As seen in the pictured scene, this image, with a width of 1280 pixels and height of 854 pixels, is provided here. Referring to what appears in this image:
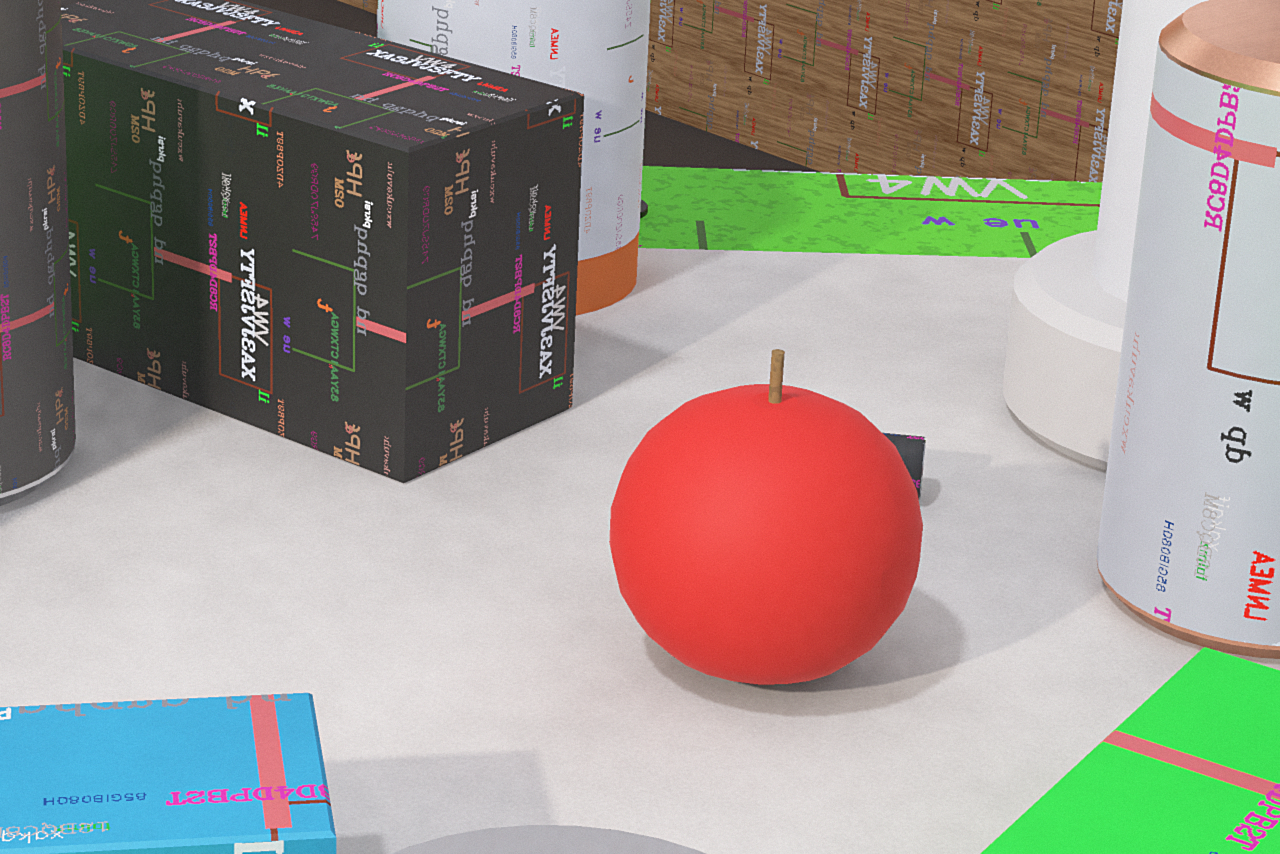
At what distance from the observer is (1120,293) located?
2.205ft

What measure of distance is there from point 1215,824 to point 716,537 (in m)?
0.11

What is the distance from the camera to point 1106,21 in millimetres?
3464

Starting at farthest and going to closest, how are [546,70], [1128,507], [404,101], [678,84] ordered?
[678,84], [546,70], [404,101], [1128,507]

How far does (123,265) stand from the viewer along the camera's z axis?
2.232 ft

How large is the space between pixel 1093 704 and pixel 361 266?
18.6 cm

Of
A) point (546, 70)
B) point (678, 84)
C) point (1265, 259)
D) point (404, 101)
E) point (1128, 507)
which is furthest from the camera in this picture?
point (678, 84)

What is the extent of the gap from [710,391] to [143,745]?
0.26m

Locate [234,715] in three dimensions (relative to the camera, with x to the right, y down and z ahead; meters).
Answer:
(-0.066, 0.047, 0.475)

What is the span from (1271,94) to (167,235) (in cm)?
26.0

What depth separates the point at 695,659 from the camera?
55.0cm

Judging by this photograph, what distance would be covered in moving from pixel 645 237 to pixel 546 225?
0.14m

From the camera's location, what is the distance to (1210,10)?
575mm

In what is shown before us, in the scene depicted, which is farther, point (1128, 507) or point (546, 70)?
point (546, 70)

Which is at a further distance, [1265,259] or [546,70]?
[546,70]

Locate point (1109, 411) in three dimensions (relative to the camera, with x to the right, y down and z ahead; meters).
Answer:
(0.106, -0.004, 0.659)

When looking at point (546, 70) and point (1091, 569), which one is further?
point (546, 70)

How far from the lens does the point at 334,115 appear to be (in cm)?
63.2

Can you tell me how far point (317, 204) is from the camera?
2.081ft

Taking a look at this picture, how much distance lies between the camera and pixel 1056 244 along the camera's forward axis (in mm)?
706

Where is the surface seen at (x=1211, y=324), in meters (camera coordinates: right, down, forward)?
(0.110, -0.020, 0.561)

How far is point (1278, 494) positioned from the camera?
1.861ft

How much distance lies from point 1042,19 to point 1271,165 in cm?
304.6
